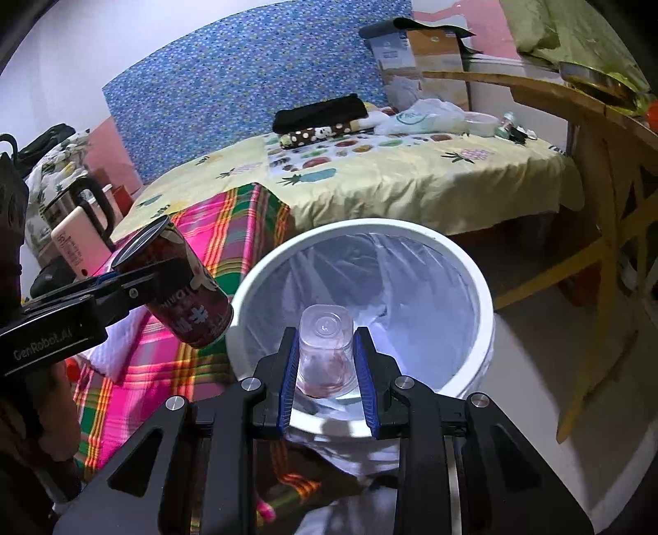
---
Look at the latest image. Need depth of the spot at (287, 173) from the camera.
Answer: Roughly 0.74 metres.
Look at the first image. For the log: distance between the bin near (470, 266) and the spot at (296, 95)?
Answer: Roughly 1.39 metres.
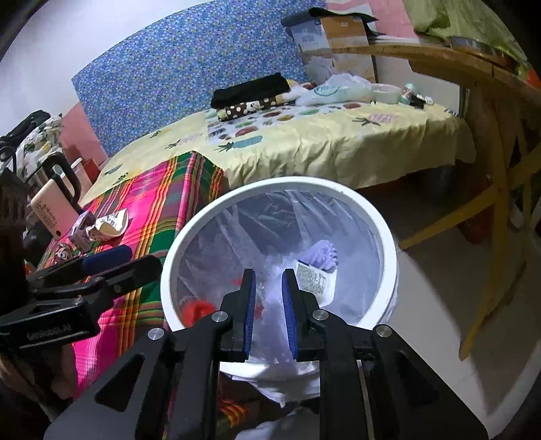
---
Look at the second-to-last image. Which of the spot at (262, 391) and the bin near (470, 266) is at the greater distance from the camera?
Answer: The bin near (470, 266).
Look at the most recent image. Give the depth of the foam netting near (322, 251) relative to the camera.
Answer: Roughly 0.28 metres.
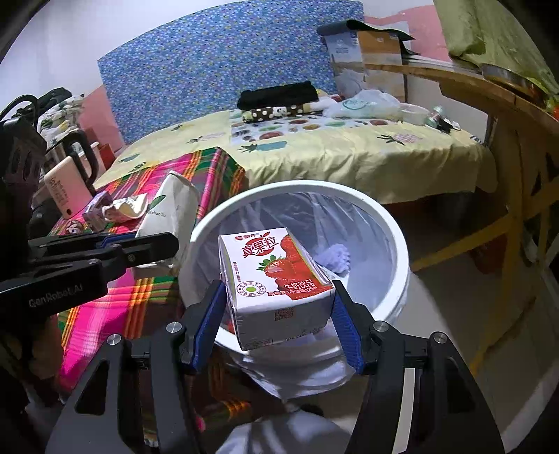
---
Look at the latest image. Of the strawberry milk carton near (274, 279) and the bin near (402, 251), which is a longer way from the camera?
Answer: The bin.
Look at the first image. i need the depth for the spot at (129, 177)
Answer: Roughly 1.21 metres.
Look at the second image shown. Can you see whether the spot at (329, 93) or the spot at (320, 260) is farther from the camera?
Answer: The spot at (329, 93).
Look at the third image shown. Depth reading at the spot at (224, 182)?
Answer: Roughly 0.44 metres.
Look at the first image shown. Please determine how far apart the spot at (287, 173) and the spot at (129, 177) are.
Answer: Roughly 1.27 metres.
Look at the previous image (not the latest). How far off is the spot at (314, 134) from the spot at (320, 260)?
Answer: Roughly 0.45 metres.
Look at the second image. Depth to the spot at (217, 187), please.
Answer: Roughly 0.48 metres.
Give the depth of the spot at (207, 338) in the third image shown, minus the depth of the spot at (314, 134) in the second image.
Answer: -0.50 metres.
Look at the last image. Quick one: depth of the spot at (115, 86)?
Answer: Roughly 0.97 metres.
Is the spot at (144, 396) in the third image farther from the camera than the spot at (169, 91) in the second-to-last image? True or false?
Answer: False.
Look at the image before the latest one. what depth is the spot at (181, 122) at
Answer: Roughly 1.19 metres.
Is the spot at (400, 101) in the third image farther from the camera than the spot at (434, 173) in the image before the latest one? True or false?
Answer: True.
